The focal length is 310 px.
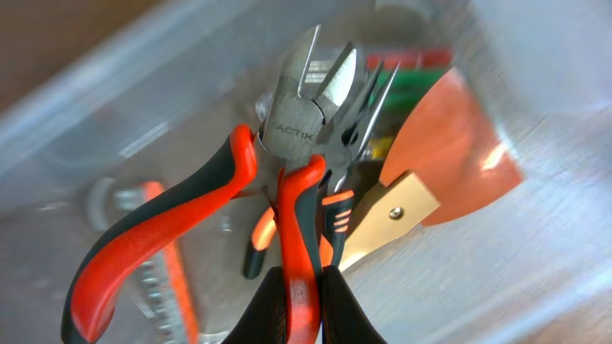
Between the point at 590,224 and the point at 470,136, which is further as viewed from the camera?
the point at 590,224

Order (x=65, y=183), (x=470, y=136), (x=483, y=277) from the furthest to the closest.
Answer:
(x=483, y=277), (x=65, y=183), (x=470, y=136)

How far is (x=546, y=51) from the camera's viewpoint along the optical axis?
0.217 m

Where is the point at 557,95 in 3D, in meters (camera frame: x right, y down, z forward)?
(0.181, -0.056, 0.223)

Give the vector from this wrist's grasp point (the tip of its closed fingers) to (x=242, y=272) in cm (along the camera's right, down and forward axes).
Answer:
(-4.8, 4.2, 13.9)

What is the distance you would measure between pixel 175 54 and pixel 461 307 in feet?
0.937

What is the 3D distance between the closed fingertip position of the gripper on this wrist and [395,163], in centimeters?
11.7

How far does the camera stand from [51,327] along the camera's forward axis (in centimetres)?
23.6

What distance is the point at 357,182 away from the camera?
0.682 feet

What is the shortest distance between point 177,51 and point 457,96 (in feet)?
0.595

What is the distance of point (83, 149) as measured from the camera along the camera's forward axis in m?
0.217

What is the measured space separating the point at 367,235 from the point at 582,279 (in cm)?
19.2

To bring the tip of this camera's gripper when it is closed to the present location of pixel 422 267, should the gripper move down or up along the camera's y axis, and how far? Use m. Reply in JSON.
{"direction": "down", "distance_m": 0.039}

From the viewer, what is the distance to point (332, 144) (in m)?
0.183

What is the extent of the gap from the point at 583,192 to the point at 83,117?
37.1 cm

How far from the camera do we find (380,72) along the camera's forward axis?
7.14 inches

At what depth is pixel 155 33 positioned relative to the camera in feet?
0.679

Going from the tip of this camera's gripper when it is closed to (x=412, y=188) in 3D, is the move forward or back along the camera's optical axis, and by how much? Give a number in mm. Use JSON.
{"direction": "forward", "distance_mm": 99}

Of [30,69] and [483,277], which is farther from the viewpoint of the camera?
[483,277]

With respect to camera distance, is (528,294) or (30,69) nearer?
(30,69)

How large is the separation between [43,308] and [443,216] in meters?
0.302

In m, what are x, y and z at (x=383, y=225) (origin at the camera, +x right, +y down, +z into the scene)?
(0.050, 0.035, 0.202)

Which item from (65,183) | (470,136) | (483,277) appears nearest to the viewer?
(470,136)

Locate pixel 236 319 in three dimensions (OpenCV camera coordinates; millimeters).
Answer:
(-55, 114, 241)

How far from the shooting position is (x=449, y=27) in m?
0.213

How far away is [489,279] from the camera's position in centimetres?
24.3

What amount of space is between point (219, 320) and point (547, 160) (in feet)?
0.912
